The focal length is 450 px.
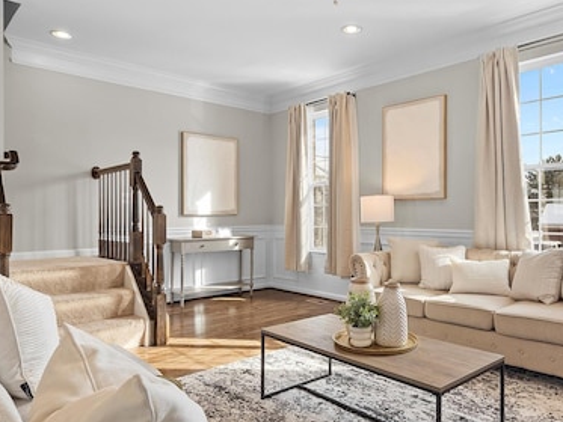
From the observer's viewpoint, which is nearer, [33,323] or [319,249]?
[33,323]

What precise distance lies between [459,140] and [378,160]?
41.2 inches

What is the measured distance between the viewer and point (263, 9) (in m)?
3.79

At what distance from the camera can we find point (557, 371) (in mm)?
2667

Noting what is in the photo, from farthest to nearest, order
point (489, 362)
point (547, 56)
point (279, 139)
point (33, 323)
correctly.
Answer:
point (279, 139) > point (547, 56) > point (489, 362) > point (33, 323)

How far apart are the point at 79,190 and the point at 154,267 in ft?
5.22

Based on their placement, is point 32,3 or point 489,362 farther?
point 32,3

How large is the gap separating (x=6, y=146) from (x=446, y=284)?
4.36 metres

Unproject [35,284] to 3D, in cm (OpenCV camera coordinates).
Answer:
(-193, 58, 386)

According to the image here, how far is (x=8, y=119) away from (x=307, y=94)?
3.34 metres

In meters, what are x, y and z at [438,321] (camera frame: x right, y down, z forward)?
(1.21, 0.84, 3.32)

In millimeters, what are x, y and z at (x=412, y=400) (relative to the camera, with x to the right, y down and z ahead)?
(795, 1132, 2635)

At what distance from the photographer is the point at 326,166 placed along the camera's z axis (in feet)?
19.6

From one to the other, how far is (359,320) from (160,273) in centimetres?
230

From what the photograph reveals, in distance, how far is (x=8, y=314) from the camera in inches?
63.3

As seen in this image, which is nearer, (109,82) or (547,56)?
(547,56)

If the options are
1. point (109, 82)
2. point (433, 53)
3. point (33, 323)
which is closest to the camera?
point (33, 323)

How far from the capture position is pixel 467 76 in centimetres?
420

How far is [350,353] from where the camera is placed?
226cm

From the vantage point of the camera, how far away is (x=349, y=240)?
5.29 meters

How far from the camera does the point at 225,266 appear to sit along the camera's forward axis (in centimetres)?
620

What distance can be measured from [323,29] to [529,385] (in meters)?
3.37

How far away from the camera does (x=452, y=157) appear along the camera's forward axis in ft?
14.3
